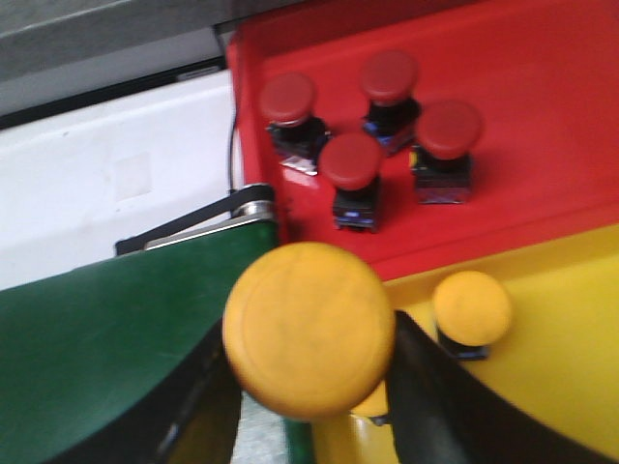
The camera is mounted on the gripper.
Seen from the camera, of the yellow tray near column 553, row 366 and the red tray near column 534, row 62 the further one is the red tray.
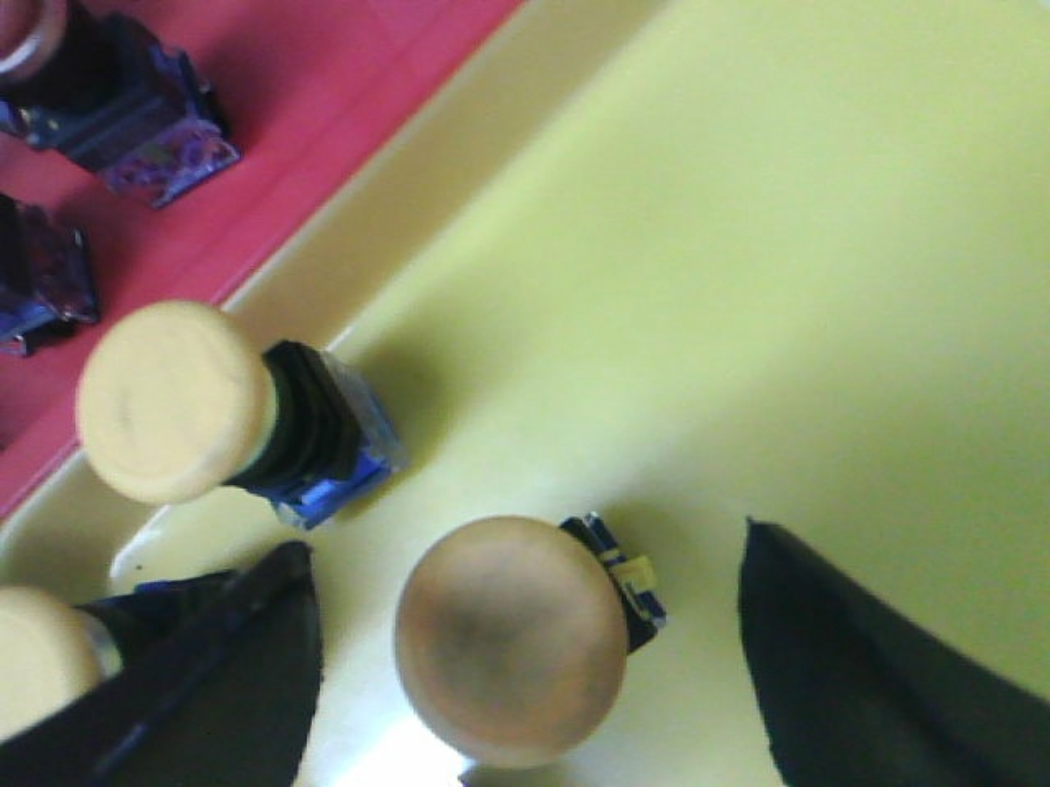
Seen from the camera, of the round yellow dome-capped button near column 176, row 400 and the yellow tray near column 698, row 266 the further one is the yellow tray.
